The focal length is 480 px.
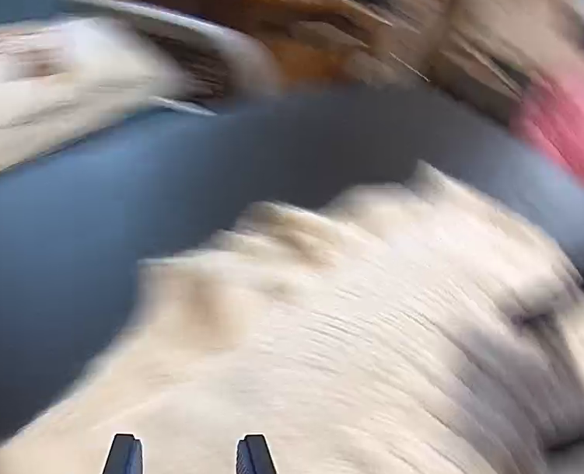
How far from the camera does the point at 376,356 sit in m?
0.215

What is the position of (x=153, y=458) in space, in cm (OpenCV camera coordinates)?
(-4.8, 7.9, 15.2)

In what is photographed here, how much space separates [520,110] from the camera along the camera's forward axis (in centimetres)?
247.9

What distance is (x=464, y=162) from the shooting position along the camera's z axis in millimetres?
549

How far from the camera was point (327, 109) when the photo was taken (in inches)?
21.60

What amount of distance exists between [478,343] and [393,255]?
8.0cm

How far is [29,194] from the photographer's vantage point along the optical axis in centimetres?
30.8

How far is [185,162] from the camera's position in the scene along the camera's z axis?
1.251 feet

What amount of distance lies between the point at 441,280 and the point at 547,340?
0.078m

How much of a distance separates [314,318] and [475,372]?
0.086 meters

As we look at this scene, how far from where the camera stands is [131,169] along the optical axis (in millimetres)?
358

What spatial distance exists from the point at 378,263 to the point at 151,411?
0.535ft

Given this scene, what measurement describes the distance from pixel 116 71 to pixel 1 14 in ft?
0.986

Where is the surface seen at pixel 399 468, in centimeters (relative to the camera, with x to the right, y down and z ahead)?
(4.5, 8.6, 16.7)

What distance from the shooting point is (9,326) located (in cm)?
22.0

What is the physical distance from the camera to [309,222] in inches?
13.05

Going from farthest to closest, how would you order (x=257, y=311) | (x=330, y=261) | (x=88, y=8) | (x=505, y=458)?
(x=88, y=8) → (x=330, y=261) → (x=257, y=311) → (x=505, y=458)

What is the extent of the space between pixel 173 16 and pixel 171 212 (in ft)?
2.212

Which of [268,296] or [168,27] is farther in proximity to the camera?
[168,27]

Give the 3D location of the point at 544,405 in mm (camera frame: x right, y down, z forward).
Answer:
(135, 78, 213)

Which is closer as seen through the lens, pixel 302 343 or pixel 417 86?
pixel 302 343

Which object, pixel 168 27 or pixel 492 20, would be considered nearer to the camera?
pixel 168 27

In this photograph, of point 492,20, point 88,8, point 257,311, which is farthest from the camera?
point 492,20
